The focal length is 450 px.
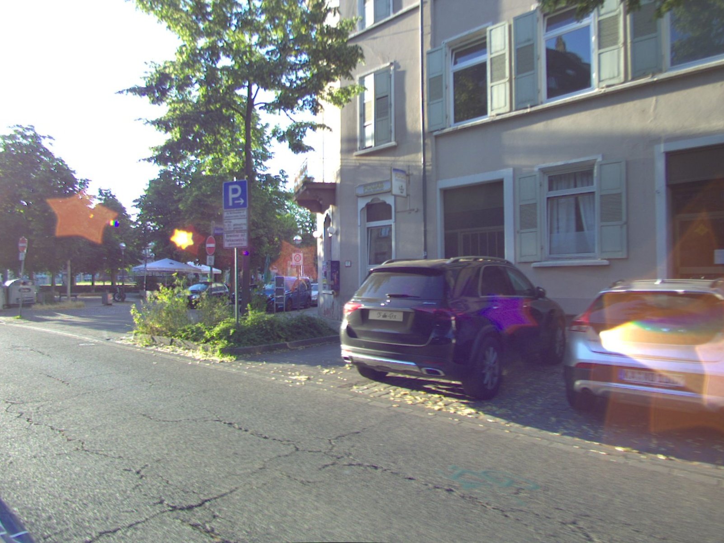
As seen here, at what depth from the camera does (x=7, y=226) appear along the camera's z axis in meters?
25.3

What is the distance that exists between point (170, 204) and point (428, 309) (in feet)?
113

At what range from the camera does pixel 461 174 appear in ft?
42.1

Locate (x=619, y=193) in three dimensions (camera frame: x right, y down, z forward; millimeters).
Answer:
(5765, -1709, 10422)

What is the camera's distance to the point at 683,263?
10.4 m

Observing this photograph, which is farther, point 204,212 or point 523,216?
point 204,212

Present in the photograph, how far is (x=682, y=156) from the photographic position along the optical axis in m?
9.78

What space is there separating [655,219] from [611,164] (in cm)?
150

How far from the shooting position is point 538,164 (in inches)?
455

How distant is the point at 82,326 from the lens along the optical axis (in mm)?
15242

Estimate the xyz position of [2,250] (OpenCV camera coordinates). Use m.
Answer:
(-23.99, -1.33, 29.02)

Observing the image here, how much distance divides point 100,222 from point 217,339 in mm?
35608

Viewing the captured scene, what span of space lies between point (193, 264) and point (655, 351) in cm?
3373

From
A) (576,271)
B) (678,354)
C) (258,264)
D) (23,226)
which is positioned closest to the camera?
(678,354)

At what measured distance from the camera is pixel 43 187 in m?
21.7

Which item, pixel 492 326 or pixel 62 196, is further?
pixel 62 196

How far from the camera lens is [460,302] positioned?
17.5 ft

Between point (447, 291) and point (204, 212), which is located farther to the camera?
point (204, 212)

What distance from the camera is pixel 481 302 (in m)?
5.71

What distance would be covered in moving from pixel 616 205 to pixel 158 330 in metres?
11.2

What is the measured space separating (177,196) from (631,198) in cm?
2905

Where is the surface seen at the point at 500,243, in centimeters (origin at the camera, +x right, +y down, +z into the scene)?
(374, -74, 1237)

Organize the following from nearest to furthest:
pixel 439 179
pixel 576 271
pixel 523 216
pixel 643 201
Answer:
1. pixel 643 201
2. pixel 576 271
3. pixel 523 216
4. pixel 439 179
